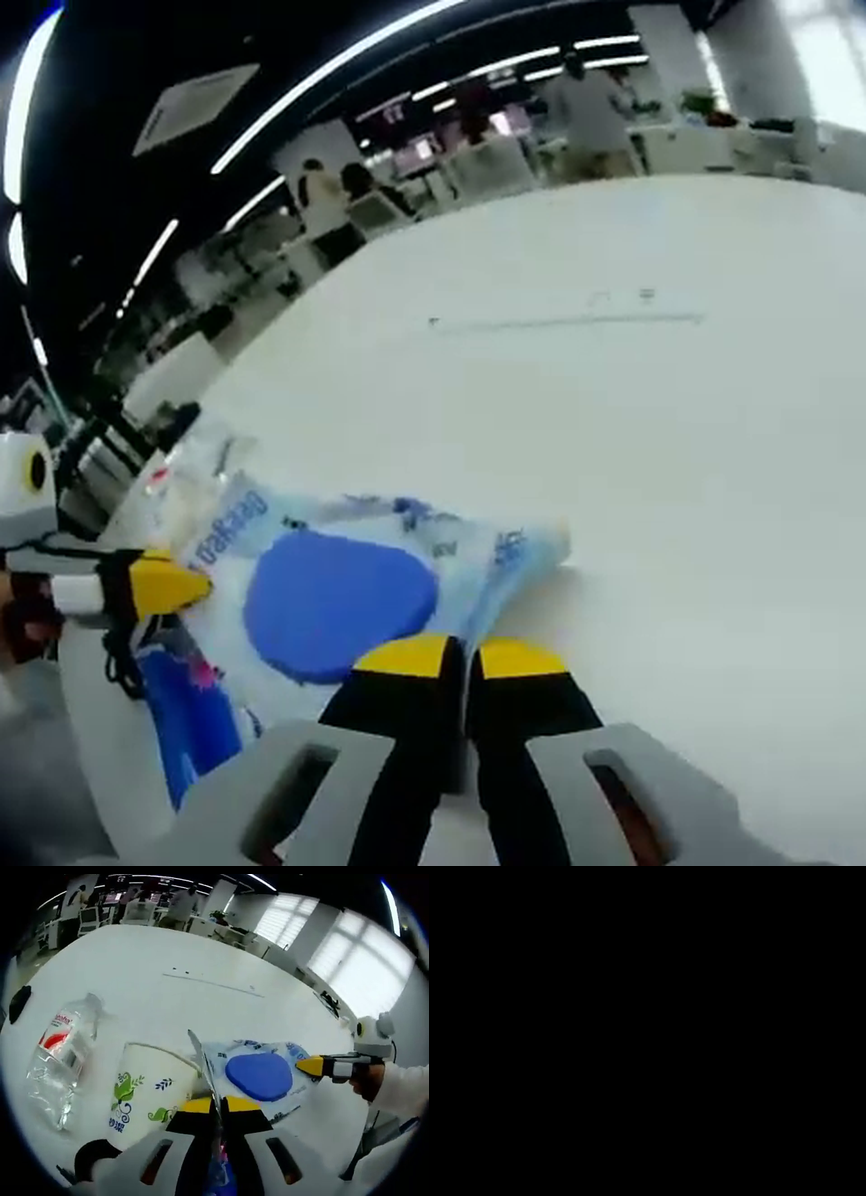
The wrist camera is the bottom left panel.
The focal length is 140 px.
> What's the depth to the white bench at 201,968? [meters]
approximately 0.364 metres
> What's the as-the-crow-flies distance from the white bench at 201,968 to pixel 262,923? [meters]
approximately 4.437 metres
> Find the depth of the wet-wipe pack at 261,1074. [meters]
approximately 0.177 metres
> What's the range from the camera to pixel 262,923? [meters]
approximately 3.176 metres
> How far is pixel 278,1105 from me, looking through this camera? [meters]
approximately 0.160 metres
